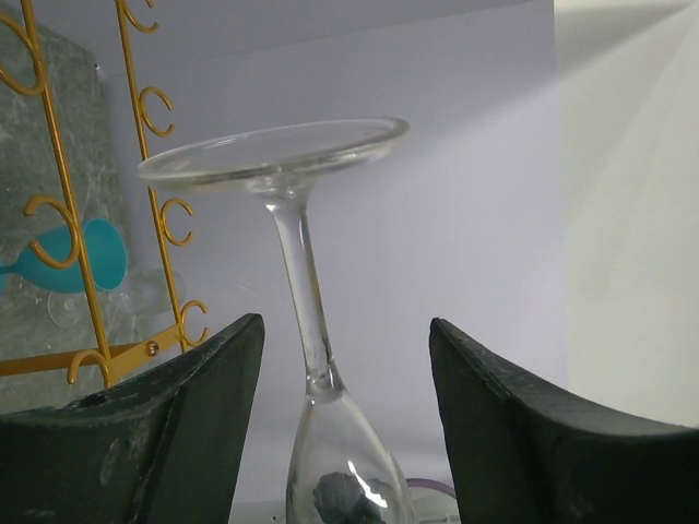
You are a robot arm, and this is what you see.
**Question:** What distance separates the spot at pixel column 251, row 464 from the camera?
A) 36.8 inches
B) 21.0 inches
**Answer:** A

**Question:** What distance separates the spot at pixel column 42, row 207 from the camera?
A) 46.1 inches
B) 24.5 inches
**Answer:** B

**Question:** What distance separates the spot at pixel column 125, row 454 from the camera?
A) 2.6 inches
B) 3.8 inches
**Answer:** A

**Question:** What distance separates the spot at pixel column 424, row 307 from the camera?
A) 34.4 inches
B) 20.2 inches
**Answer:** A

